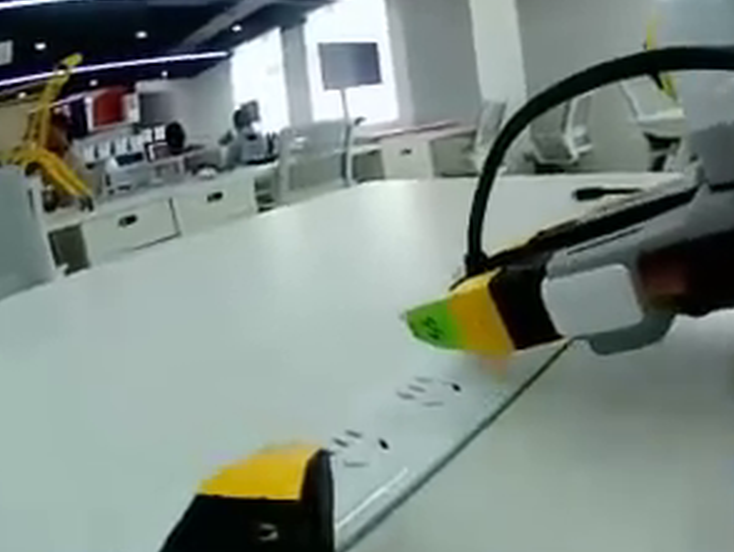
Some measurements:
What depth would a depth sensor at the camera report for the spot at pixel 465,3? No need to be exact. 349 centimeters.
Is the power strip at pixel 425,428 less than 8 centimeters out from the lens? No.
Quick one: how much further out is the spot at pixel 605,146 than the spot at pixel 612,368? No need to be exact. 386 centimeters.
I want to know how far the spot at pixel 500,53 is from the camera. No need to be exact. 377 centimeters.
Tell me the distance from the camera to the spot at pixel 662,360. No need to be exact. 20 centimeters.
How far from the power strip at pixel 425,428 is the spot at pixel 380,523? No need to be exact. 5 centimeters.
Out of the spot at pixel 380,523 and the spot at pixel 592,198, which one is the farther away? The spot at pixel 592,198.
